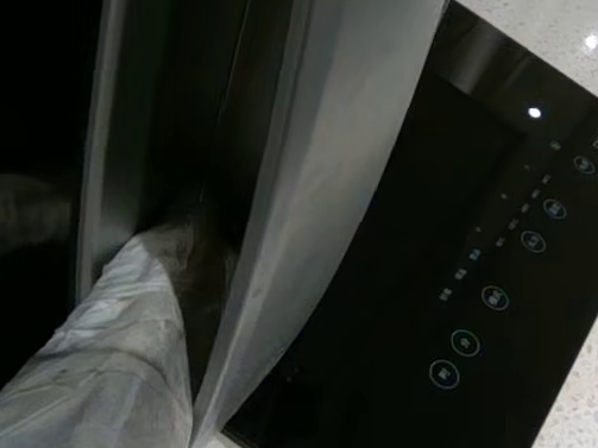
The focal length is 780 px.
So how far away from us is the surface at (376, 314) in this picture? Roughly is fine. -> Maybe 12 in.
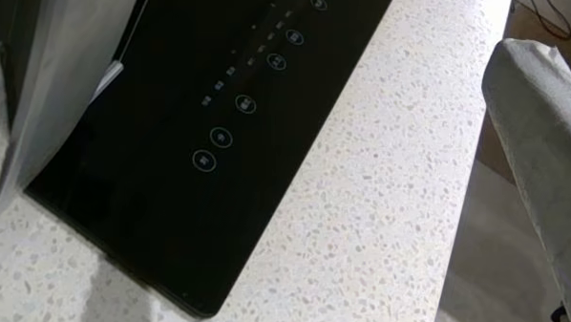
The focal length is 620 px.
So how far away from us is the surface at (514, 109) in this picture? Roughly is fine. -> Maybe 5 in.
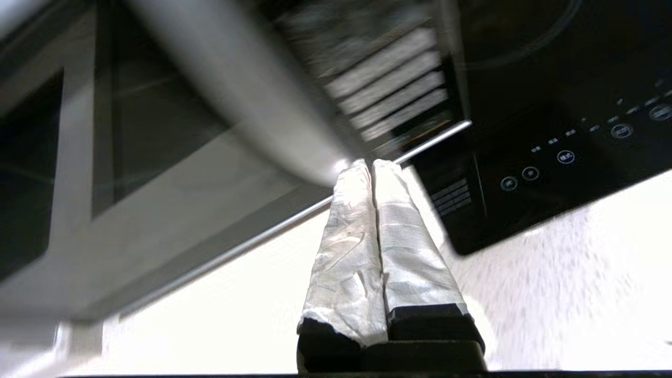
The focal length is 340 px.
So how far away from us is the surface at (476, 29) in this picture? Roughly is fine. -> Maybe 16 in.
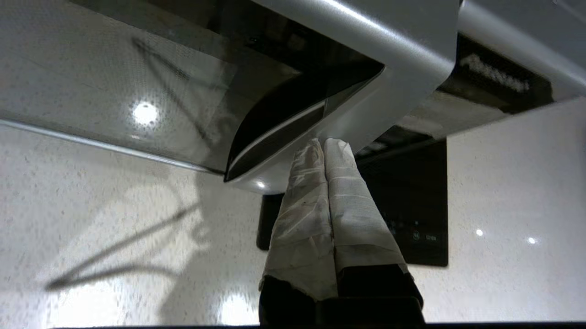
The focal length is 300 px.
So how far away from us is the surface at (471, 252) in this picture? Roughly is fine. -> Maybe 19 in.
